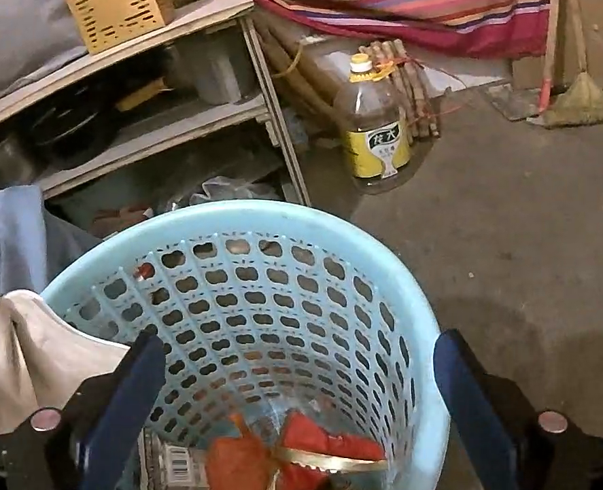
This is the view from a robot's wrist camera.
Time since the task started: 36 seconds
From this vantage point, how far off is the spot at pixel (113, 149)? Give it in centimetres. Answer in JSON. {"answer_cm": 76.6}
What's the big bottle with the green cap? The big bottle's cap is yellow, not green, and it looks like a cooking oil bottle.
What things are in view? There's a plastic basket with packages in it, a large bottle, a shelf with pots, a bundle of sticks, a broom and some cloth.
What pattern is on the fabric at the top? Colorful stripes
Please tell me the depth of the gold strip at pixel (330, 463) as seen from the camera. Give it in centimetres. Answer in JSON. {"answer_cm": 27.0}
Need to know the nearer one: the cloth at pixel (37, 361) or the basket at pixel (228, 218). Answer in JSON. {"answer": "cloth"}
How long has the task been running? The task has been running for 36 seconds.
